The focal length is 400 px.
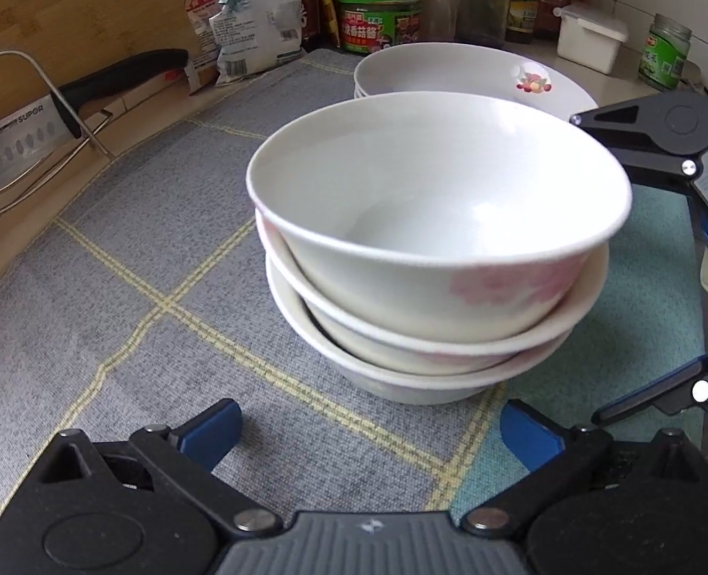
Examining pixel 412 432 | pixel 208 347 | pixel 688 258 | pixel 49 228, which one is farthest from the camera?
pixel 49 228

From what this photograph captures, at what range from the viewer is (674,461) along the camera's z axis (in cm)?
6.5

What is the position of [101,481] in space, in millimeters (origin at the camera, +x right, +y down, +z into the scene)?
(-49, 36, 58)

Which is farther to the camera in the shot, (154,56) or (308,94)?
(308,94)

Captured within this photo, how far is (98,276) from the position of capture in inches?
7.97

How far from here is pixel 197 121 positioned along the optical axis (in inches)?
12.38

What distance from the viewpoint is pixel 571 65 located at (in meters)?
0.431

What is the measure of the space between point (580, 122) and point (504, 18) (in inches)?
14.85

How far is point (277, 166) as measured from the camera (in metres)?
0.124

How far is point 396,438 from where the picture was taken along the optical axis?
5.58 inches

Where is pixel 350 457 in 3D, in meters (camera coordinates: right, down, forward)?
(-0.002, 0.063, 0.138)

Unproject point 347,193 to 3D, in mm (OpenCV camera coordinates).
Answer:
(-3, -37, 153)

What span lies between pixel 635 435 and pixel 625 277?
9.6 cm

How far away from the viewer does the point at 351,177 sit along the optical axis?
0.502ft

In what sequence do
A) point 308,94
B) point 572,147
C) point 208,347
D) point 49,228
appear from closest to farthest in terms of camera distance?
point 572,147
point 208,347
point 49,228
point 308,94

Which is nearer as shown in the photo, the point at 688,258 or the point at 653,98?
the point at 653,98

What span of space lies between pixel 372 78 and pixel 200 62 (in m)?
0.218

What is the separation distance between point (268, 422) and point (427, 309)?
0.311ft

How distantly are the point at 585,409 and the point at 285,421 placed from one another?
0.125m

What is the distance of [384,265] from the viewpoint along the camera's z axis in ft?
0.246

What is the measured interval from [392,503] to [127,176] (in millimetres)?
289

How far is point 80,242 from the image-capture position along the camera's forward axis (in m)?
0.224

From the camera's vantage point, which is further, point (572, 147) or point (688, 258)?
point (688, 258)
